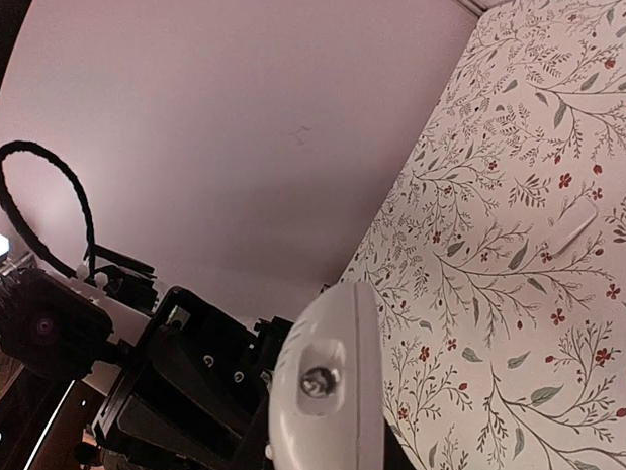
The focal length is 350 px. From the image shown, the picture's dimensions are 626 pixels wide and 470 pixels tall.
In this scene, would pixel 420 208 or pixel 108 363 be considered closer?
pixel 108 363

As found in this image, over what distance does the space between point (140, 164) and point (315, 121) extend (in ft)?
1.234

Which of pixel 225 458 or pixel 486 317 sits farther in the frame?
pixel 486 317

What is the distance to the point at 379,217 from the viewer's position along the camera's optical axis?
66.5 cm

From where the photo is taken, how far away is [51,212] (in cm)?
66.3

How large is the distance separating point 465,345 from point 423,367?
0.069 m

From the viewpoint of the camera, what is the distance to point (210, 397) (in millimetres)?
126

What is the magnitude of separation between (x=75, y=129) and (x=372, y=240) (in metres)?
0.679

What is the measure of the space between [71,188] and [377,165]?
0.690 meters

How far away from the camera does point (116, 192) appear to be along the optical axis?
0.669 meters

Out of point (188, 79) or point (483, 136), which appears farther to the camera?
point (188, 79)

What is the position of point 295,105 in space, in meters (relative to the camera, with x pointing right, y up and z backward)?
(-0.034, 0.256, -0.650)

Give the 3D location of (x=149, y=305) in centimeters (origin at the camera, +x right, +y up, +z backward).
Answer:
(-14.2, -6.1, -27.2)

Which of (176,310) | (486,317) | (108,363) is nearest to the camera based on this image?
(108,363)

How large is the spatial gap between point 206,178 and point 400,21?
0.524 m

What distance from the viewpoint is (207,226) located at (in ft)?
2.356

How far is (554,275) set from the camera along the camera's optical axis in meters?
0.254

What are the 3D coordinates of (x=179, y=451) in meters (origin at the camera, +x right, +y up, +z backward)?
(-0.056, -0.090, -0.117)

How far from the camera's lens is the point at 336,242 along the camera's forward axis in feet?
2.475

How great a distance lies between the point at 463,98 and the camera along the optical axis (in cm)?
52.8

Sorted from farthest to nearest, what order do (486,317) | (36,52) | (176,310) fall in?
(36,52), (486,317), (176,310)

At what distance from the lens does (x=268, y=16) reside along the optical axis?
1.912 ft

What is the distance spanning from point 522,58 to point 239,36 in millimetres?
509
